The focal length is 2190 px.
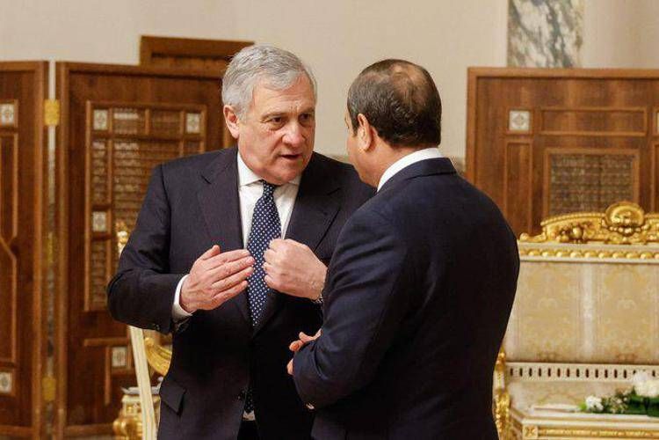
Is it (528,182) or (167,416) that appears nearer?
(167,416)

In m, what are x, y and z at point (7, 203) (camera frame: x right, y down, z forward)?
(-1.86, -0.09, 12.65)

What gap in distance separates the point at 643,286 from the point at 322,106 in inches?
290

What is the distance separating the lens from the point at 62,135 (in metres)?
12.4

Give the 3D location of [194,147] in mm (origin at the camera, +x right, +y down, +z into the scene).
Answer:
(-810, -435, 13138)

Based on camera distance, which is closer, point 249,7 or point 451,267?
point 451,267

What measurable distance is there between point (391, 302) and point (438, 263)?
0.13 meters

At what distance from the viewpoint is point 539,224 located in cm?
1211

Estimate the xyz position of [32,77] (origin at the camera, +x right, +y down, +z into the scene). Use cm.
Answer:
(-170, -81, 1247)

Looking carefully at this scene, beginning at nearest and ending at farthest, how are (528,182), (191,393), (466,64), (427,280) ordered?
(427,280), (191,393), (528,182), (466,64)

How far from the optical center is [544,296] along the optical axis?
990 cm

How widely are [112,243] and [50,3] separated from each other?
376 centimetres

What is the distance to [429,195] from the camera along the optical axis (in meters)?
4.05

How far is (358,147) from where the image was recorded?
4.19 metres

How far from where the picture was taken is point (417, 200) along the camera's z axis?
13.2 feet

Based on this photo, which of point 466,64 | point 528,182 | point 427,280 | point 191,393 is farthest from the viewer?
point 466,64

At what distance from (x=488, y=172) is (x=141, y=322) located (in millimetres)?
7217

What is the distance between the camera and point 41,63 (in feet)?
40.6

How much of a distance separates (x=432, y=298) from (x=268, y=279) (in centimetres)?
72

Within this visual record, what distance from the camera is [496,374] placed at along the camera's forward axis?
31.6 feet

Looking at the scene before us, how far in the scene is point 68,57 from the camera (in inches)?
633

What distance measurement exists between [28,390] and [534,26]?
3981mm
